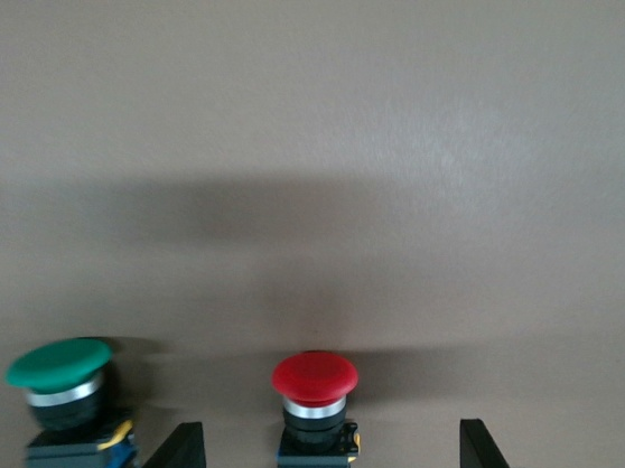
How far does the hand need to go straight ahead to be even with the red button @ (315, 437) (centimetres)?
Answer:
Approximately 2.6 cm.
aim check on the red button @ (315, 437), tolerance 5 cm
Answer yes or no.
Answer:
Yes.
